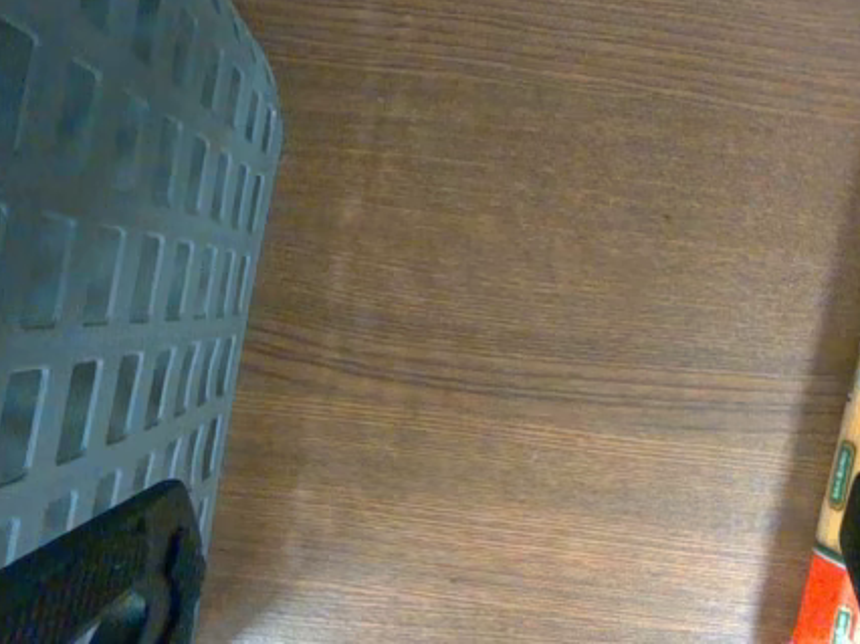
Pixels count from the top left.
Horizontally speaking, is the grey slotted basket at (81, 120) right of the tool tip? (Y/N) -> N
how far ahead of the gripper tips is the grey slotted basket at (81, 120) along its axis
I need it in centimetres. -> 10.8 centimetres forward.
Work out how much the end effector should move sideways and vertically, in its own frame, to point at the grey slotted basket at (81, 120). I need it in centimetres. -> 12.1 centimetres left and 3.4 centimetres up.
